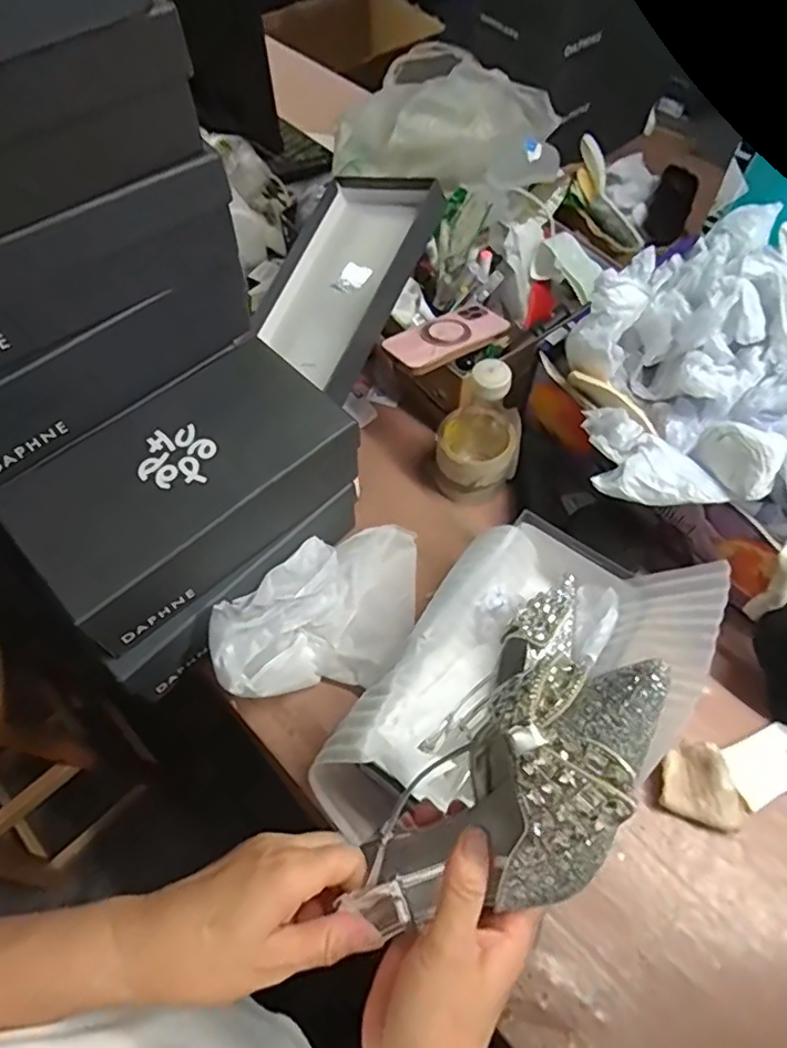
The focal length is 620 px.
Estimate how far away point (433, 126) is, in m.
0.789
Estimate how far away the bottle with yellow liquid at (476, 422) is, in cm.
68.9
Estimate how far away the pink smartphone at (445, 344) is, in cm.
72.4
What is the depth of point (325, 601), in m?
0.575
